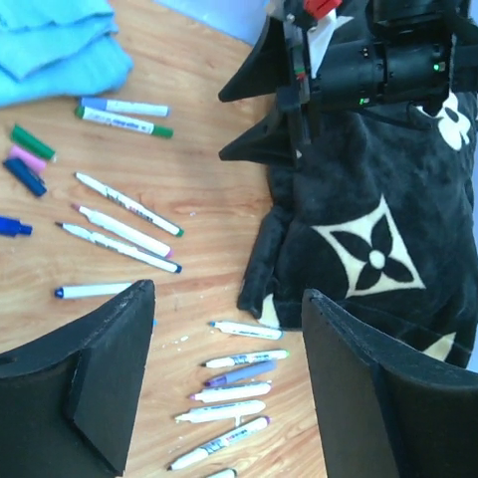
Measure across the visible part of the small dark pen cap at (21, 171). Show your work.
Real span ≈ 4.0 cm
Edges: (8, 159), (44, 192)
Apparent span = √((44 - 8)² + (192 - 159)²) = 49 px
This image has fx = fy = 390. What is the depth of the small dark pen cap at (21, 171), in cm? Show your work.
Distance from the camera = focal length × real span / apparent span = 390 × 4.0 / 49 = 31.8 cm
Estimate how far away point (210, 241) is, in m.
0.478
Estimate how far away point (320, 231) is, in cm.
48.6
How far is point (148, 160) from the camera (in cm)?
45.8
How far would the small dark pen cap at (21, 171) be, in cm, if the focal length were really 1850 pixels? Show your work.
Distance from the camera = focal length × real span / apparent span = 1850 × 4.0 / 49 = 151.0 cm
